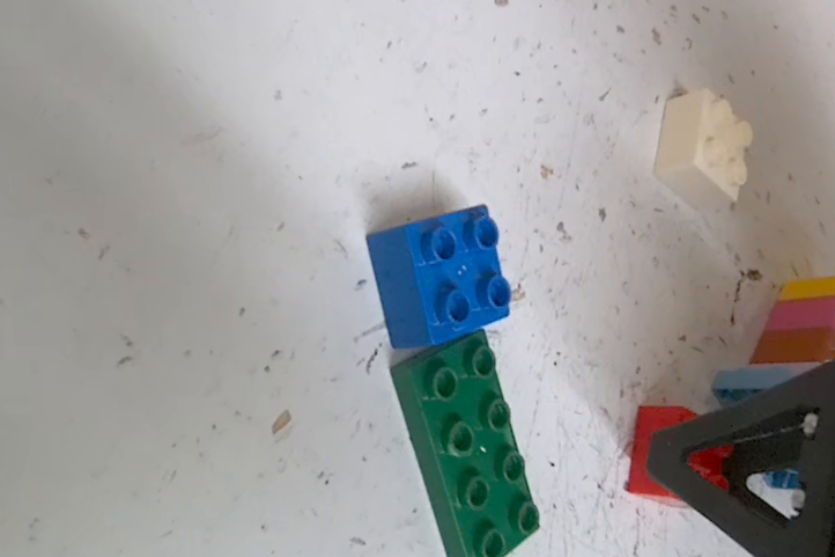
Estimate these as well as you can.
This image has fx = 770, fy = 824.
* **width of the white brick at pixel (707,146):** 3.5 cm.
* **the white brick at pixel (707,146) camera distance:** 29.6 cm.
